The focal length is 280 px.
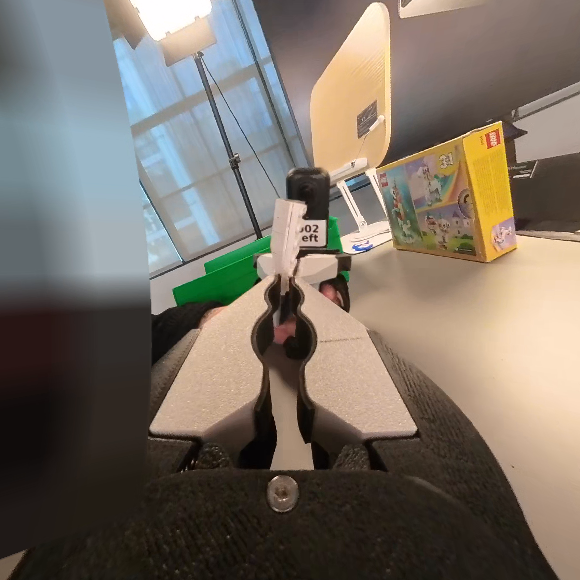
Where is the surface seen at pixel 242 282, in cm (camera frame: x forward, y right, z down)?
(46.2, -8.1, -1.1)

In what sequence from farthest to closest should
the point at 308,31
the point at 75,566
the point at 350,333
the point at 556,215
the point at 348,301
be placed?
the point at 308,31, the point at 556,215, the point at 348,301, the point at 350,333, the point at 75,566

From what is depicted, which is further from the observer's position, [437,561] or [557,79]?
[557,79]

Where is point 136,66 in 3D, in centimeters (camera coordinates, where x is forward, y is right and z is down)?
(258.0, -140.2, -202.4)

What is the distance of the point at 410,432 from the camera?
0.063 meters

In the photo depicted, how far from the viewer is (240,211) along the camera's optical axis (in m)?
3.031

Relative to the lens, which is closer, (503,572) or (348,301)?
(503,572)

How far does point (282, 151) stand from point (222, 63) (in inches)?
35.11

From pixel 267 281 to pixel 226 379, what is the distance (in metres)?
0.057

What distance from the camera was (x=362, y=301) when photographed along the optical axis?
36.5cm

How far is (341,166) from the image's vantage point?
635 mm

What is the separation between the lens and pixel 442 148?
12.67 inches

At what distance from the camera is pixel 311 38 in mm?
1338

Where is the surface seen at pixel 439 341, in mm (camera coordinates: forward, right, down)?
(234, 126, 45)

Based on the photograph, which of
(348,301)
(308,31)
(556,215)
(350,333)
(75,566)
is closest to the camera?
(75,566)

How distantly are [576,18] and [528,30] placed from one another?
8.41 inches

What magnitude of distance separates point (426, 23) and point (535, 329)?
1.722 meters

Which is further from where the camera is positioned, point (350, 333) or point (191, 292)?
point (191, 292)

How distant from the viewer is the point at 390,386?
7.5 centimetres

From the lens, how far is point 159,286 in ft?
10.086

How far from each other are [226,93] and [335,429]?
3.261 metres

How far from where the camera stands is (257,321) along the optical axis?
0.100m
